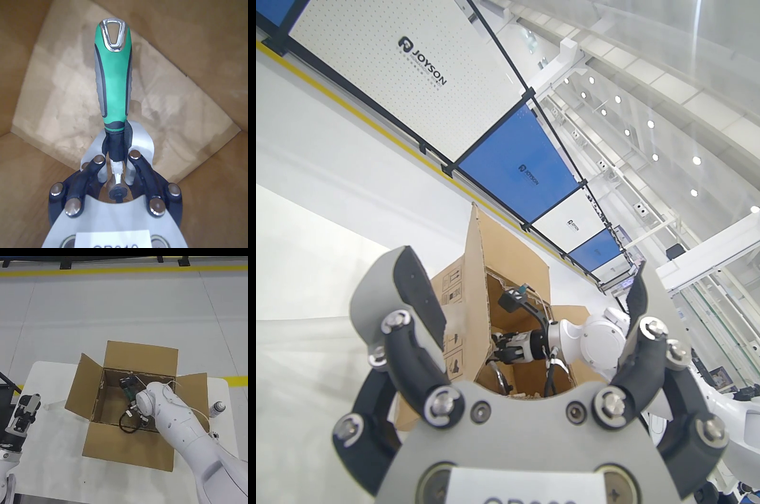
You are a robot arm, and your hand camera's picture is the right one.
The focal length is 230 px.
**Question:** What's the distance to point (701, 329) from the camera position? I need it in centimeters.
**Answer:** 557.7 cm

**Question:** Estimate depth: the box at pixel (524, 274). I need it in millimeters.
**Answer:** 562 mm

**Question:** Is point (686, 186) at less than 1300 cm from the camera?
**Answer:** Yes

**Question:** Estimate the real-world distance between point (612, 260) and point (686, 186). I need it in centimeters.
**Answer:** 335.1 cm

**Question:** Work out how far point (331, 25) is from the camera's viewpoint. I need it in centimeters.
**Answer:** 140.4 cm

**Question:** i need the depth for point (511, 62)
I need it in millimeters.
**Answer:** 1827 mm

